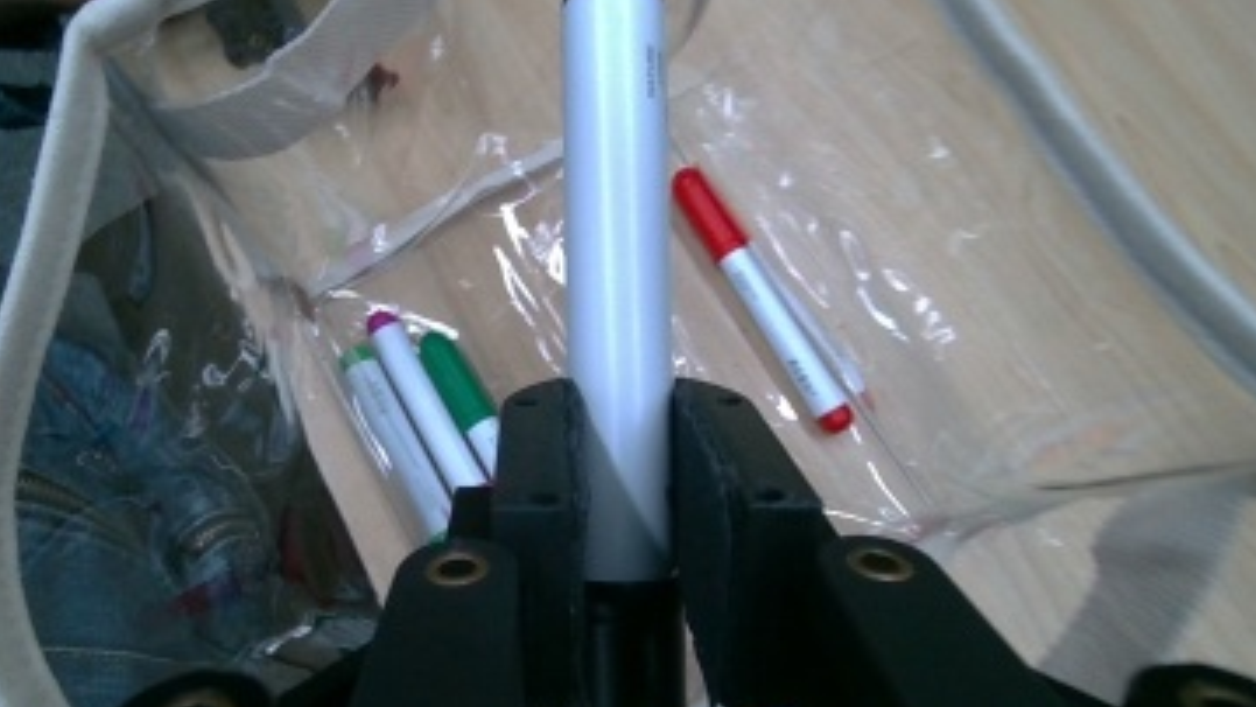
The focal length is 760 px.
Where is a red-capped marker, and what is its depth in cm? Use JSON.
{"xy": [697, 201], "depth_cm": 34.3}
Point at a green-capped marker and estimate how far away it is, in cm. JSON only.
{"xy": [456, 379], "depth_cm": 32.0}
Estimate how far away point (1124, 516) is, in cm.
32.1
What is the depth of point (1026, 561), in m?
0.32
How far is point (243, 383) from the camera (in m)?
0.35
